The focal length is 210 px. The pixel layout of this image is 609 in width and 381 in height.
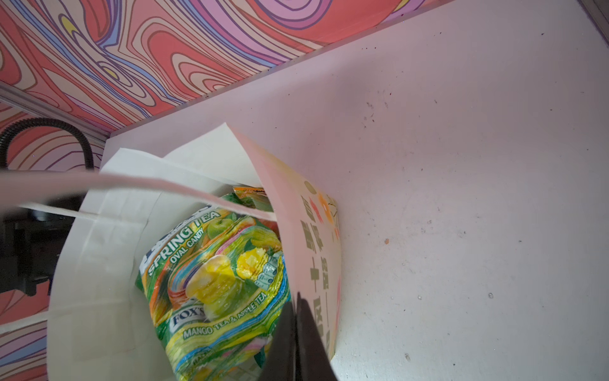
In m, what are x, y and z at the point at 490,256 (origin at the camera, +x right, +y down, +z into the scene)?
(0.251, 0.079, 0.269)

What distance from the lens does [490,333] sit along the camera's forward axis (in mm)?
250

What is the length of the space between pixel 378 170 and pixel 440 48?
0.757ft

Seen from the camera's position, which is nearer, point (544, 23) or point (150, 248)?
point (150, 248)

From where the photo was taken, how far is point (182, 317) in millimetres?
155

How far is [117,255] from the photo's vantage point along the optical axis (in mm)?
195

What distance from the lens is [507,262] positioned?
0.26 meters

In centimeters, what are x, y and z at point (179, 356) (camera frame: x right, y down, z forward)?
(-7.5, 10.4, 14.2)

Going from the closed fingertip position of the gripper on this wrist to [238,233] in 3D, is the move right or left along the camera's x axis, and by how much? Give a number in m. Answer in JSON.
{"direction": "left", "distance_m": 0.046}

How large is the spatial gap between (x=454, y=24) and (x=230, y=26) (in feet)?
1.39

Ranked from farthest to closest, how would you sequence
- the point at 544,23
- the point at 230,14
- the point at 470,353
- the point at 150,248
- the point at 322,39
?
the point at 322,39
the point at 230,14
the point at 544,23
the point at 470,353
the point at 150,248

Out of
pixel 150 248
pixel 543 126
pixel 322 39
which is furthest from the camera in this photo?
pixel 322 39

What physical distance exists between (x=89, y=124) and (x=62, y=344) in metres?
0.80

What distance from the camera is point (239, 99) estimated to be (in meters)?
0.52

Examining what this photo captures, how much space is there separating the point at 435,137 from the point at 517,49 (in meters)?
0.17

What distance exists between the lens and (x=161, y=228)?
0.21 m

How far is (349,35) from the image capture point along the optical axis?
1.534 feet

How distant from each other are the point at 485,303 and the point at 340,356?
0.19 meters

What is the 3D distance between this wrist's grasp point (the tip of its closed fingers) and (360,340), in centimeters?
26.4

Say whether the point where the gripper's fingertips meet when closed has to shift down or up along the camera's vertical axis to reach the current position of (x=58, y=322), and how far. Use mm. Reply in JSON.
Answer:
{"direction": "down", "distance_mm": 39}

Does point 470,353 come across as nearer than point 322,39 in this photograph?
Yes

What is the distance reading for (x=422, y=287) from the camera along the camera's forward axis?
28.5 cm

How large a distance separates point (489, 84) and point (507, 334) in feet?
1.05

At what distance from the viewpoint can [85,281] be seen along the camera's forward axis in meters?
0.17

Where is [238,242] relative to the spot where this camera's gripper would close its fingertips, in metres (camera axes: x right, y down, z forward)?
(-0.044, -0.009, 0.086)

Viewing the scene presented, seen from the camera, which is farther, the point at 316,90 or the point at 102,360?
the point at 316,90

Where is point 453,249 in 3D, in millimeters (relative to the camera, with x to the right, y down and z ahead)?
(216, 74, 284)
